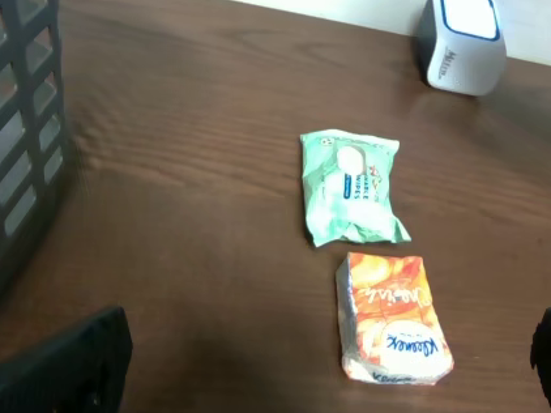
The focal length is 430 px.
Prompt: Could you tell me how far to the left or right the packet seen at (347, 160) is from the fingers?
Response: Right by 1.4 cm.

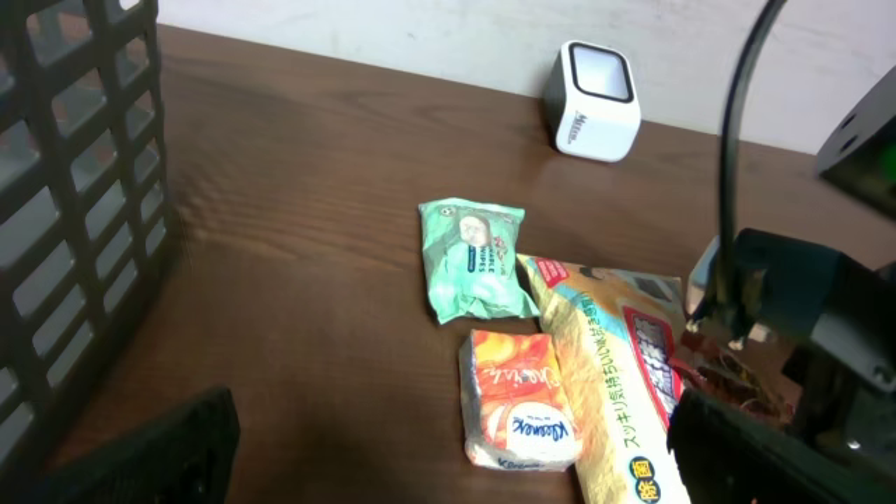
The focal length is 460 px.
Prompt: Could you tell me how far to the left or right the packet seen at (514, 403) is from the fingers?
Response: Right by 3.3 cm.

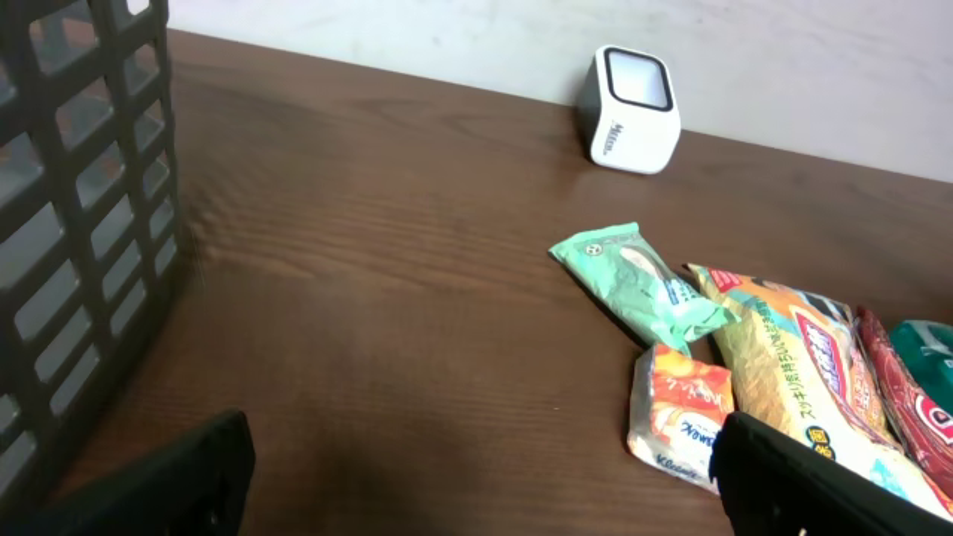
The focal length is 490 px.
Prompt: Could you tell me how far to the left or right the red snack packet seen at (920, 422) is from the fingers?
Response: Right by 27.7 cm.

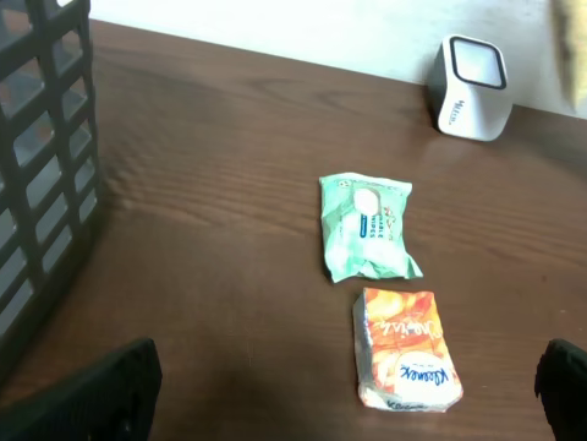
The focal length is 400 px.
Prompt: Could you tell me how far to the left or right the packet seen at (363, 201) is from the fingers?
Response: Right by 1.4 cm.

